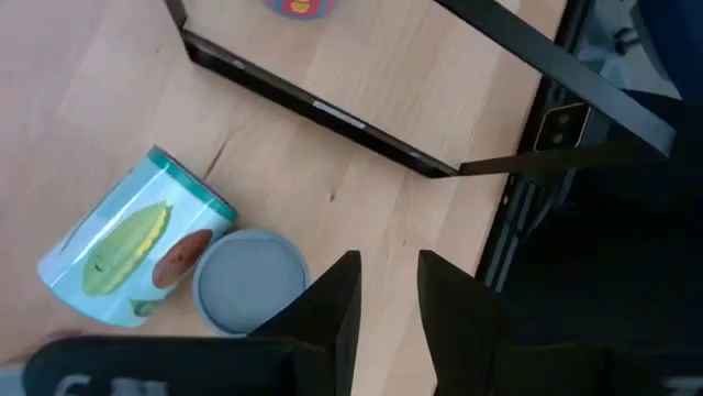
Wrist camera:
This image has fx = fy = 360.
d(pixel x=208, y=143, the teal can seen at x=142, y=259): 98mm
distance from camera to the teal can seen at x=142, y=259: 181mm
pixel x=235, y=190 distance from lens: 254mm
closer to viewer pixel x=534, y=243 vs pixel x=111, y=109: pixel x=111, y=109
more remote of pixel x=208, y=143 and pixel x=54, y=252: pixel x=208, y=143
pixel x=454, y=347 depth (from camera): 75mm
